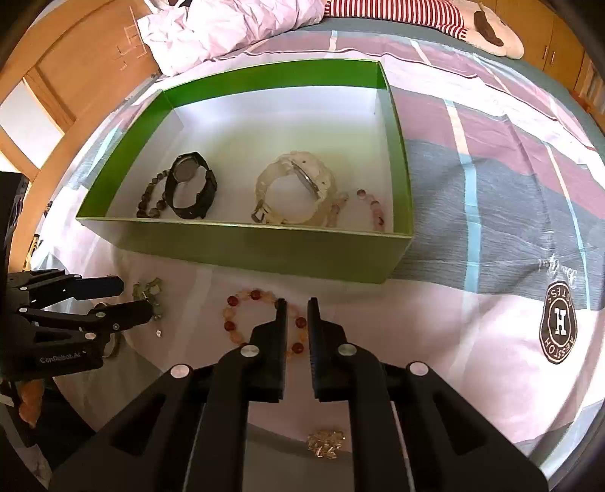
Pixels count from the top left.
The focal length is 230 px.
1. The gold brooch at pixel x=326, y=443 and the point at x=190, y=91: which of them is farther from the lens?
Farther: the point at x=190, y=91
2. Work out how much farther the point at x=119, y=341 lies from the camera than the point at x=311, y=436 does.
Around 2.0 in deeper.
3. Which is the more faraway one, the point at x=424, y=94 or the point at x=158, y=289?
The point at x=424, y=94 is further.
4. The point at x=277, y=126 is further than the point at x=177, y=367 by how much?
Around 7.0 in deeper.
